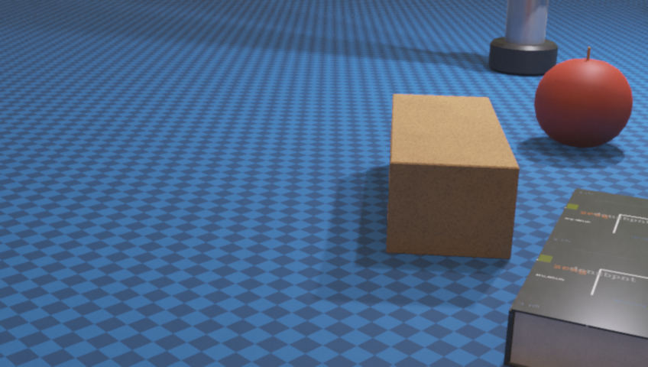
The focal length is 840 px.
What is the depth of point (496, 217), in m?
0.47
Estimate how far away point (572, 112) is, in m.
0.66
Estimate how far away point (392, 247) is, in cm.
48.4
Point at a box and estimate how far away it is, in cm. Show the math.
Position in the image: (450, 179)
Edges: (389, 173), (518, 179)
Size in pixels = sqrt((518 - 389)**2 + (179 - 173)**2) = 129 px
Physical size ~ 7.1 cm
Distance = focal length * physical size / size in pixels = 840 * 7.1 / 129 = 46.2 cm
